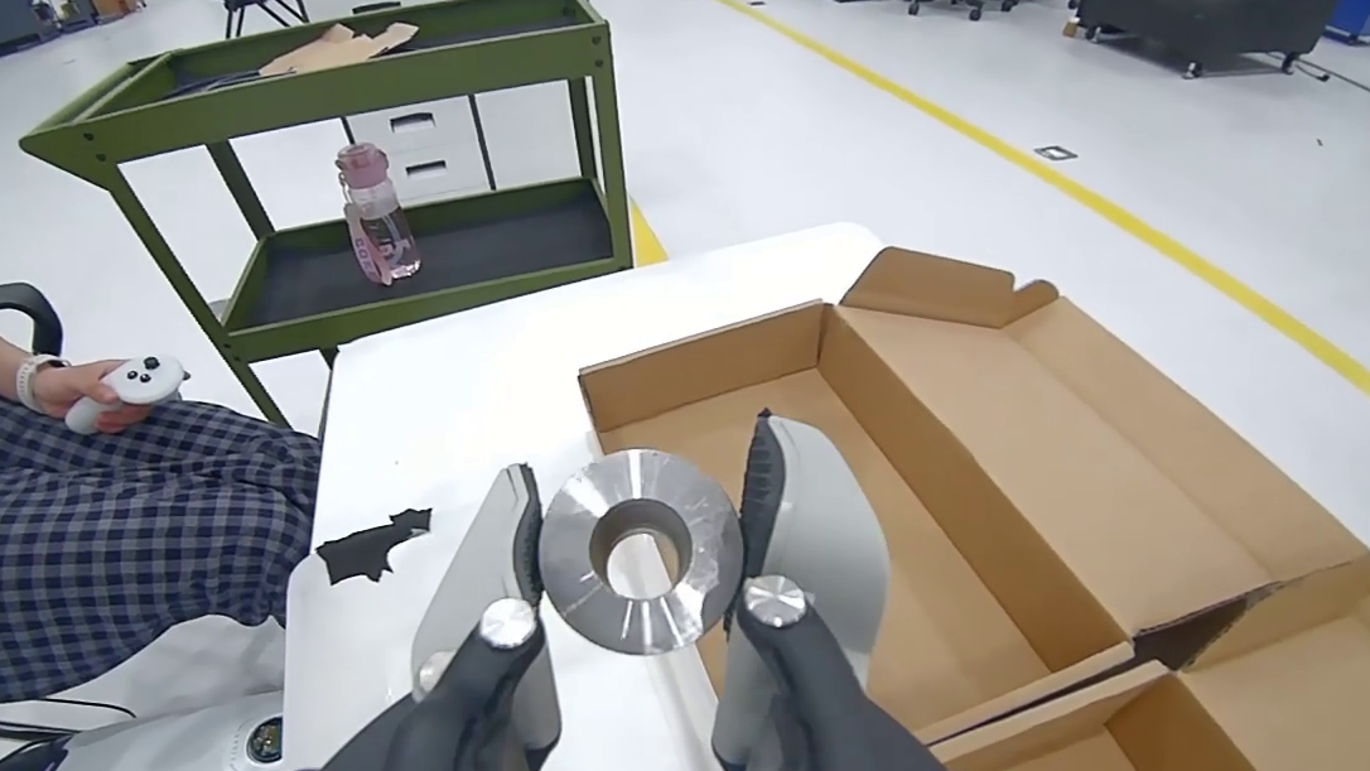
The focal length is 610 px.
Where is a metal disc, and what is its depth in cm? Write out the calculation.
Position in the image: (640, 491)
Opposite edges: (640, 449), (640, 654)
Apparent size = 654 - 449 = 205 px
Real size ≈ 3.8 cm
Distance from the camera = focal length * real size / apparent size = 610 * 3.8 / 205 = 11.3 cm
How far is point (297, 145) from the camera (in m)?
2.606
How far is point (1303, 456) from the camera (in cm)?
108.3
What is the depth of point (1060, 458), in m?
0.395
